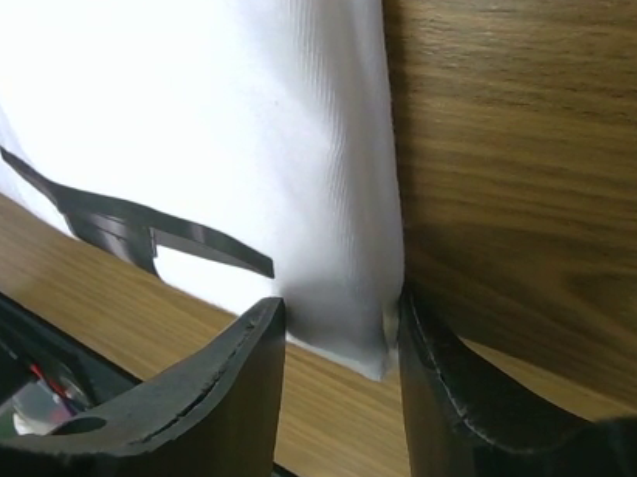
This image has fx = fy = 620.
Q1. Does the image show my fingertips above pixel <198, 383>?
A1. Yes.

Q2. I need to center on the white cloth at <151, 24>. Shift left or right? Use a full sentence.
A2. Relative to the gripper, the white cloth at <151, 24> is on the left.

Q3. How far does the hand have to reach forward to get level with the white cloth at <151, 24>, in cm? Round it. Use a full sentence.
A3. The fingertips would draw level with the white cloth at <151, 24> after a forward move of 3 cm.

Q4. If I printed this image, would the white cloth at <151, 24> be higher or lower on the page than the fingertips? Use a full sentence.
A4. The white cloth at <151, 24> is higher in the image.

